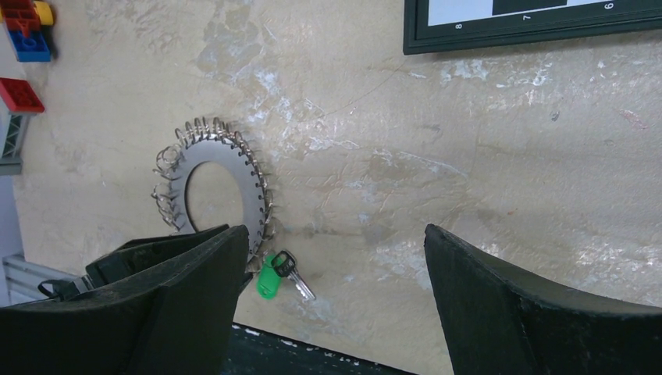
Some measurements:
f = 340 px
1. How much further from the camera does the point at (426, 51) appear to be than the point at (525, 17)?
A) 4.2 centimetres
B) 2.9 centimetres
B)
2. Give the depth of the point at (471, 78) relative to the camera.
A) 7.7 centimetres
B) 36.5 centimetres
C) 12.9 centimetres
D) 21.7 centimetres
D)
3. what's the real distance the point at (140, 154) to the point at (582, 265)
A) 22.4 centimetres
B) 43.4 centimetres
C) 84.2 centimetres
B)
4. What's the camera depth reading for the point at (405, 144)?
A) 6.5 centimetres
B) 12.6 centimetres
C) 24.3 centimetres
C)
